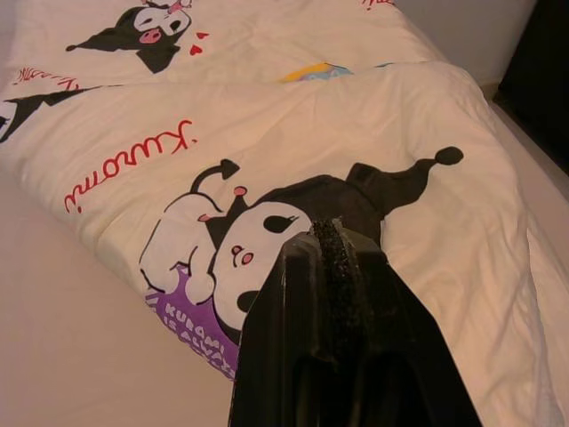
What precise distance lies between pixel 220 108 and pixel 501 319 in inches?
12.84

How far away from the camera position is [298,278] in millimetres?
73

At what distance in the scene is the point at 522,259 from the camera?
8.43 inches

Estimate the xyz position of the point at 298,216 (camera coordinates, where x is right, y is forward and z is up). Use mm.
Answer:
(10, 286, -5)

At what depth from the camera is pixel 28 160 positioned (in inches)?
16.62

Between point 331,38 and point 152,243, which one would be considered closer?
point 152,243

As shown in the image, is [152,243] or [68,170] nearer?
[152,243]

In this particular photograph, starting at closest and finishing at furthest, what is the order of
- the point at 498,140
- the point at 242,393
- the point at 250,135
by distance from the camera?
the point at 242,393
the point at 498,140
the point at 250,135

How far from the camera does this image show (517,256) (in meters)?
0.21

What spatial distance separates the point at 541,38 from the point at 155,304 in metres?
1.11

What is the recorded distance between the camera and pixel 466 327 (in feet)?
0.64

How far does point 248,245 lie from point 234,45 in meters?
0.42

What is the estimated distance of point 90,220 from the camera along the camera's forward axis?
1.149 ft

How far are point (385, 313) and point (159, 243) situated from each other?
26.5cm

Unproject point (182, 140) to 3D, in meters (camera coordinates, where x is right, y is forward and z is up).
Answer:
(-0.107, 0.380, 0.074)

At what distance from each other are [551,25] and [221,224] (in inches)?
40.58

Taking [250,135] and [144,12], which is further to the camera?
[144,12]

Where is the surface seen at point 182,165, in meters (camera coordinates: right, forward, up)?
(-0.099, 0.350, 0.044)

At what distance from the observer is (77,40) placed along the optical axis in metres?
0.63

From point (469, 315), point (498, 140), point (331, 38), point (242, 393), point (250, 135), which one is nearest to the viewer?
point (242, 393)

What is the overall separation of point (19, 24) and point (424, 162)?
2.572 feet

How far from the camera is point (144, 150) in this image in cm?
37.5

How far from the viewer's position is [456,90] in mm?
316
